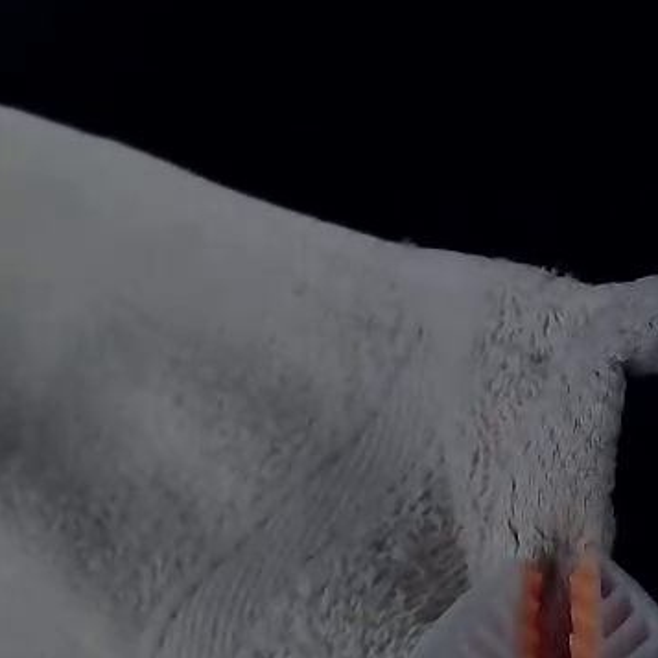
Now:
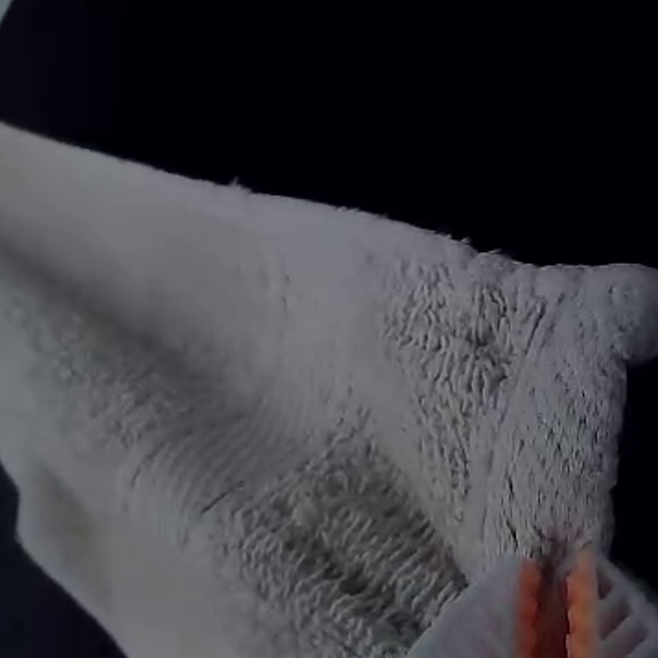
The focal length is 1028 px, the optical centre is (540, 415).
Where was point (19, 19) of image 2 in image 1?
out of view
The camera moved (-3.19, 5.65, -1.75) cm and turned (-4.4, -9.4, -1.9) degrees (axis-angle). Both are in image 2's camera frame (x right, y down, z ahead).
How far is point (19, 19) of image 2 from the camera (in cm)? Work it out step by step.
Same point in image 1: out of view, so can't triangulate
Depth ≈ 52.1 cm
